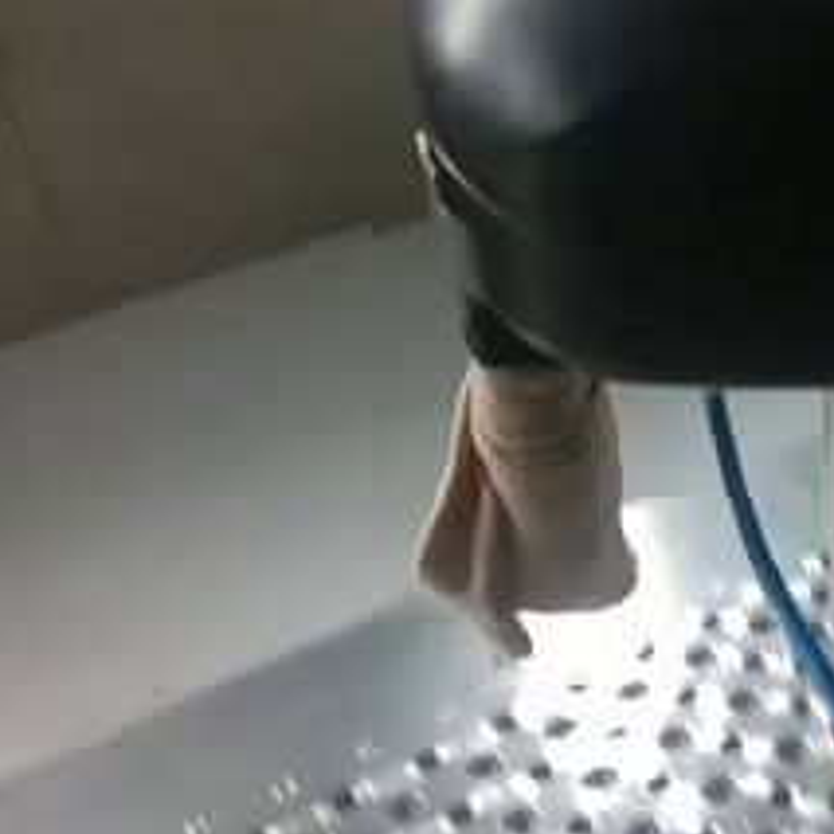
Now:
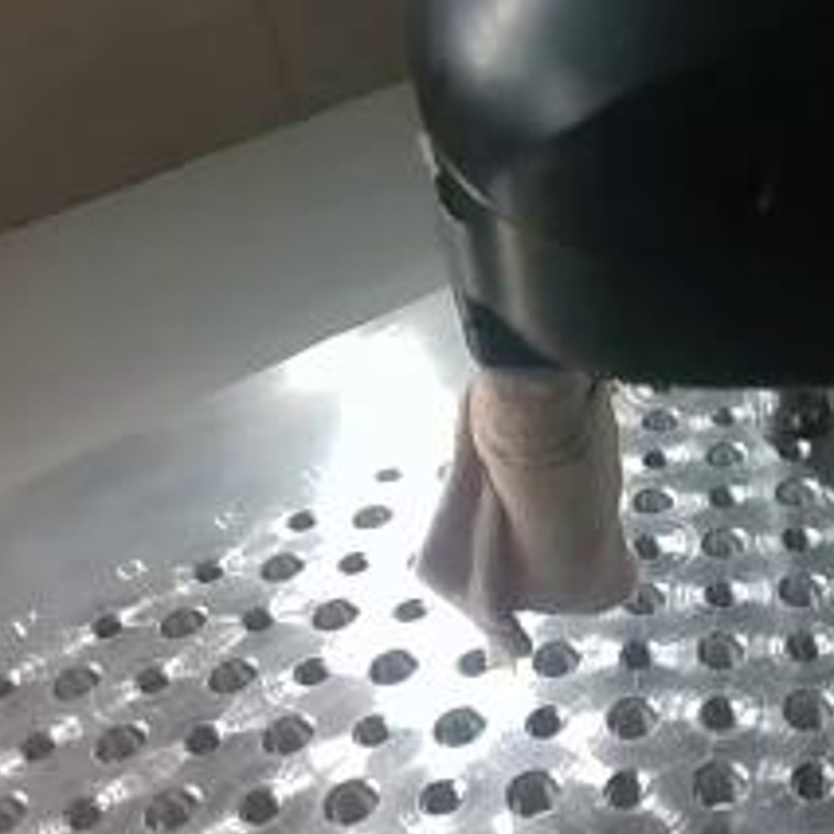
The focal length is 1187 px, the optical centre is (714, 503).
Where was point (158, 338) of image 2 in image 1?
[376, 376]
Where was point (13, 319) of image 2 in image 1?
[254, 344]
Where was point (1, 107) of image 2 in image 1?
[266, 148]
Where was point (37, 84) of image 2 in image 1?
[299, 129]
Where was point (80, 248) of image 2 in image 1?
[319, 282]
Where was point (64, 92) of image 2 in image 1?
[322, 137]
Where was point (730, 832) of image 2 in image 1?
out of view
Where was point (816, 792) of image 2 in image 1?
out of view
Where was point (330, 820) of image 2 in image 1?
out of view
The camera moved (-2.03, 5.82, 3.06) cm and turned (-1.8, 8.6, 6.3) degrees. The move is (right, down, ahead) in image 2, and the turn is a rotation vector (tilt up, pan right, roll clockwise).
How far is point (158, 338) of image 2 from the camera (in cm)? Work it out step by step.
Same point in image 1: (376, 376)
Lens distortion: small
Corrected for the turn = (376, 376) rotated by (1.8, -8.6, -6.3) degrees = (157, 380)
Shift in y = 380 − 338 = 42 px
Pixels from centre = 380 − 503 = -123 px
Depth = (focal length × move down − pixels from centre × move ahead) ÷ shift = (1187 × 5.82 − (-123) × 3.06) ÷ 42 = (6908.34 − (-376.38)) ÷ 42 = 7284.72 ÷ 42 = 173.4 cm
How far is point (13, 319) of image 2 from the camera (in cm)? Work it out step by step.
Same point in image 1: (254, 344)
Lens distortion: small
Corrected for the turn = (254, 344) rotated by (1.8, -8.6, -6.3) degrees = (14, 358)
Shift in y = 358 − 319 = 39 px
Pixels from centre = 358 − 503 = -145 px
Depth = (focal length × move down − pixels from centre × move ahead) ÷ shift = (1187 × 5.82 − (-145) × 3.06) ÷ 39 = (6908.34 − (-443.7)) ÷ 39 = 7352.04 ÷ 39 = 188.5 cm
